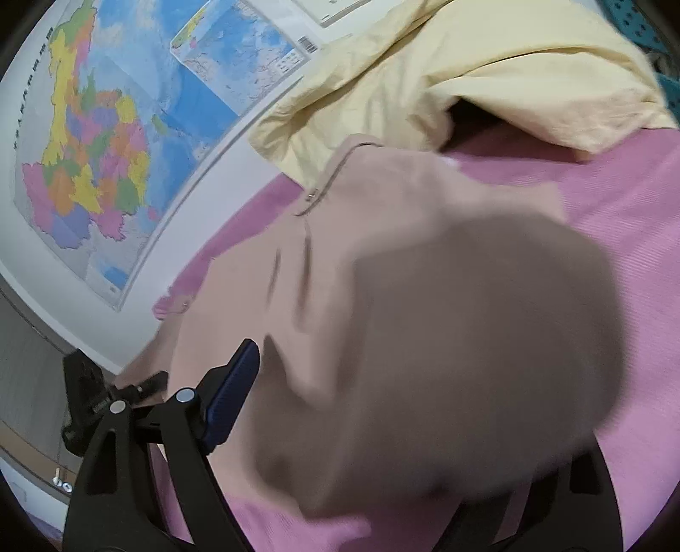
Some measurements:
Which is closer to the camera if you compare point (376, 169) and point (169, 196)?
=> point (376, 169)
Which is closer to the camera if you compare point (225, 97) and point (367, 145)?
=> point (367, 145)
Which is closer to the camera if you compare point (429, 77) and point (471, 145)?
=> point (429, 77)
